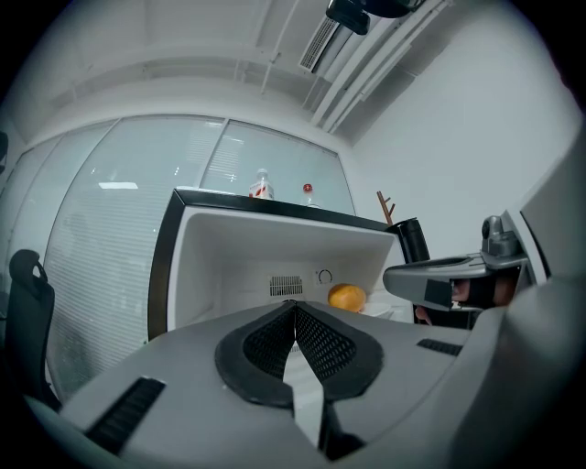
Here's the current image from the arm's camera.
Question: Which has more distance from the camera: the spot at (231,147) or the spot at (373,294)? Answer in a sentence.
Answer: It's the spot at (231,147).

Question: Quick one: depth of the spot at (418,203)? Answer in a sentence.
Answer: Its depth is about 77.3 cm.

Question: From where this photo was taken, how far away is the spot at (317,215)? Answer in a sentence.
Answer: It's 19.0 cm away.

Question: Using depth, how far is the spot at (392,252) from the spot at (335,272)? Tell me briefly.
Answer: Somewhere around 18.6 cm.

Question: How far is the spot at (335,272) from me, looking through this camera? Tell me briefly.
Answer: 40.5 cm or so.

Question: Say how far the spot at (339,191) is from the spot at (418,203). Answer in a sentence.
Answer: My estimate is 60.7 cm.

